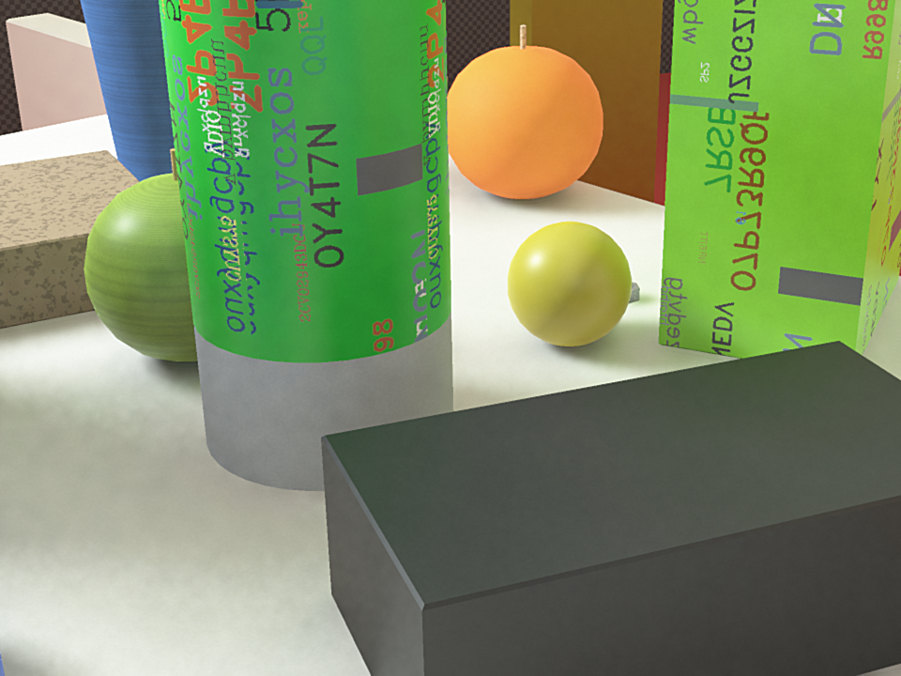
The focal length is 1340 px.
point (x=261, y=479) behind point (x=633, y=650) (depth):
109 millimetres
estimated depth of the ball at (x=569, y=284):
438 millimetres
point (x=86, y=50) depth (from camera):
1941 millimetres
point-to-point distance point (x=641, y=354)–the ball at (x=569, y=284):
40 millimetres
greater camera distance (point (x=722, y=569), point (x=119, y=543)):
Point (x=119, y=543)
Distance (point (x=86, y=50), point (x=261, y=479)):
1694 millimetres
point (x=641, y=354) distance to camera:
457 millimetres
